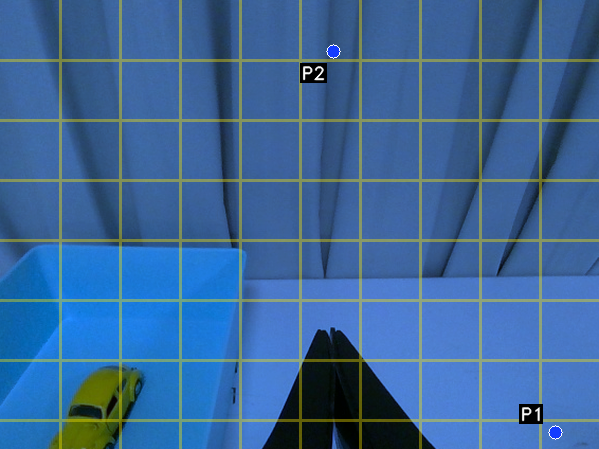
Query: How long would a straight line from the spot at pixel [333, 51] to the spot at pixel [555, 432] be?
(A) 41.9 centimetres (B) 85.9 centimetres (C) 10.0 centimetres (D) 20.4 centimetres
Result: A
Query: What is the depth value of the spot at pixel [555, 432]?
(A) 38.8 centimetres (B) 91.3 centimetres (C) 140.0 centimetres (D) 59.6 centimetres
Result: A
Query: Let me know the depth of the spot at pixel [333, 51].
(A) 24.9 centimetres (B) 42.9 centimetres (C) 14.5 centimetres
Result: B
